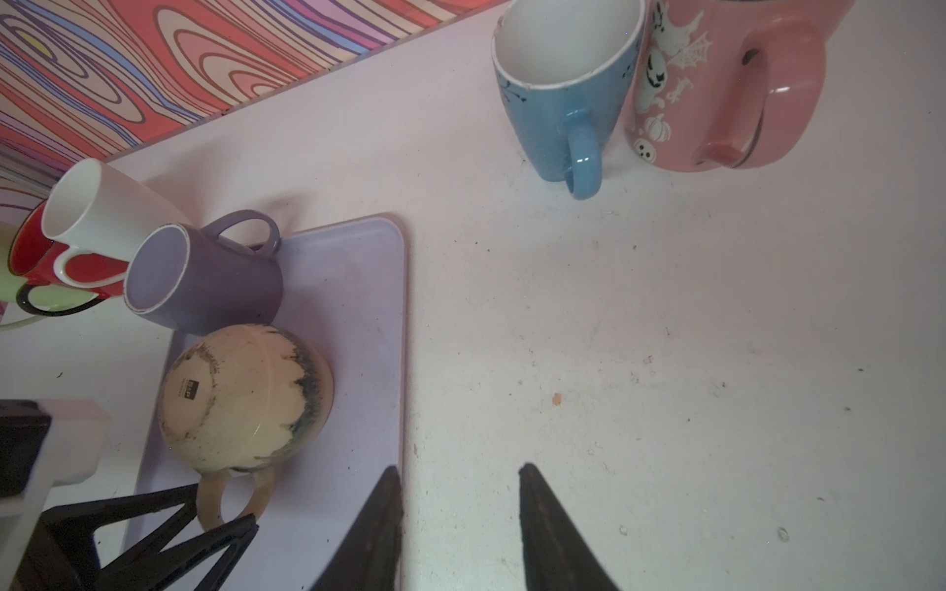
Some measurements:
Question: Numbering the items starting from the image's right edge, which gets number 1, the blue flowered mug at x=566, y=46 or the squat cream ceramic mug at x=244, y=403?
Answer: the blue flowered mug

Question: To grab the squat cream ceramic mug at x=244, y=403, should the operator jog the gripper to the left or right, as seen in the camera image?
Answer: left

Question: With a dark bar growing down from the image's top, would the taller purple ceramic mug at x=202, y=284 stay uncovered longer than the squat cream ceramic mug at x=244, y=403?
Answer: no

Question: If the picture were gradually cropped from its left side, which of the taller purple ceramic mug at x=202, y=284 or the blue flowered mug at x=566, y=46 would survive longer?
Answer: the blue flowered mug

